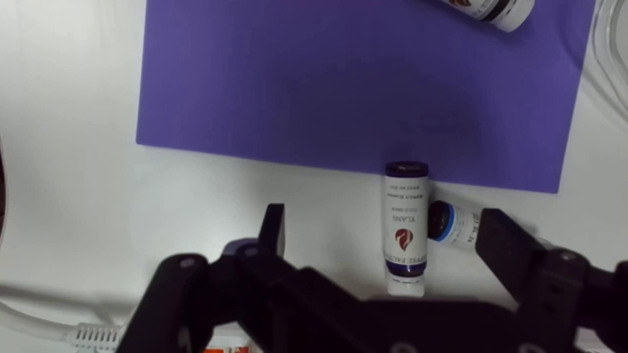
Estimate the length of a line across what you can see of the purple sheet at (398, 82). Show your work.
Actual size ~ 25.9 cm
Opposite edges: (143, 63), (575, 96)
Apparent size = sqrt((575 - 143)**2 + (96 - 63)**2) = 433 px
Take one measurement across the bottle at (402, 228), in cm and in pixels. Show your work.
Actual size ~ 2.4 cm
Opposite edges: (384, 228), (427, 229)
Apparent size = sqrt((427 - 384)**2 + (229 - 228)**2) = 43 px
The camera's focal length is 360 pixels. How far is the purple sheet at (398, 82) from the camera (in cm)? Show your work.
Depth = focal length * actual size / apparent size = 360 * 25.9 / 433 = 21.5 cm
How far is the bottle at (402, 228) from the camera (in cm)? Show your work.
Depth = focal length * actual size / apparent size = 360 * 2.4 / 43 = 20.1 cm
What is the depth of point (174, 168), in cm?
20.4
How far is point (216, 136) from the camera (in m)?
0.20
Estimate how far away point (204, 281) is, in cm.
10.5
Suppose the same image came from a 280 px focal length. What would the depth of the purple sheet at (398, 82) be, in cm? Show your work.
Depth = focal length * actual size / apparent size = 280 * 25.9 / 433 = 16.7 cm
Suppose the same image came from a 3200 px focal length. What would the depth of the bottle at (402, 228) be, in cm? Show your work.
Depth = focal length * actual size / apparent size = 3200 * 2.4 / 43 = 178.6 cm
